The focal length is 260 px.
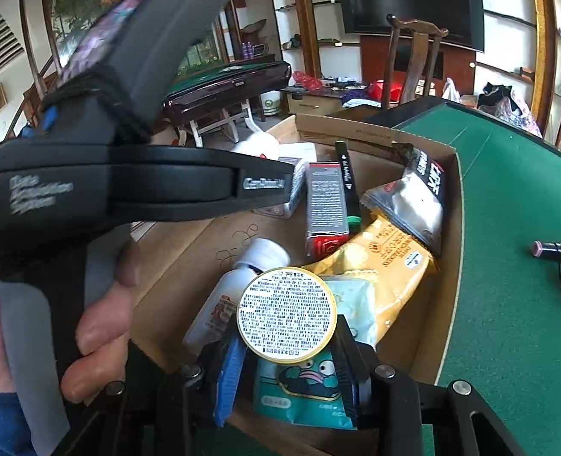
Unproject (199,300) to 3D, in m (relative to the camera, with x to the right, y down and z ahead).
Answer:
(-0.058, 0.051, 0.176)

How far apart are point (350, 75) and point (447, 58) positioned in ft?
3.496

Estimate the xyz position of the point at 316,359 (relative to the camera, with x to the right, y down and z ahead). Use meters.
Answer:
(0.017, 0.063, 0.114)

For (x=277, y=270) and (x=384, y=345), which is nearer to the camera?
(x=277, y=270)

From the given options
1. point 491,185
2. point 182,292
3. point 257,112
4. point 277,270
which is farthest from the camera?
point 257,112

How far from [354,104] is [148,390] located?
200.4cm

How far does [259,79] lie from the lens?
1.481 m

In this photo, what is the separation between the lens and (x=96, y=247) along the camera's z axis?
0.083 m

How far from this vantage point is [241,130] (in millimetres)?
2591

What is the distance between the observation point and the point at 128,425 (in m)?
0.050

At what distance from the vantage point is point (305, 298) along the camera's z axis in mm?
104

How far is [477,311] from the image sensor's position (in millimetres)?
141

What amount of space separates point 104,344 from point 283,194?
0.099 metres

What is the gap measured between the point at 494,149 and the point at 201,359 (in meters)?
0.488

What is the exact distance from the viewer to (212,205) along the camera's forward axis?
0.074m

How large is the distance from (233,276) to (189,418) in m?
0.094

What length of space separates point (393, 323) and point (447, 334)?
4.4 cm

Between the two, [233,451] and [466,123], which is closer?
[233,451]

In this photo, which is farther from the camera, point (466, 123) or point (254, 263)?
point (466, 123)

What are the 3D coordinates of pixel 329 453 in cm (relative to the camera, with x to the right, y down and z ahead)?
(2.5, 11.4, 9.7)

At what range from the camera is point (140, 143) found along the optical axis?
63mm

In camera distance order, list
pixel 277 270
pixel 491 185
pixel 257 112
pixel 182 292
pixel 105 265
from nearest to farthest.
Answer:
1. pixel 105 265
2. pixel 277 270
3. pixel 182 292
4. pixel 491 185
5. pixel 257 112

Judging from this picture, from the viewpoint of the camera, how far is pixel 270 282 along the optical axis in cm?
11.1
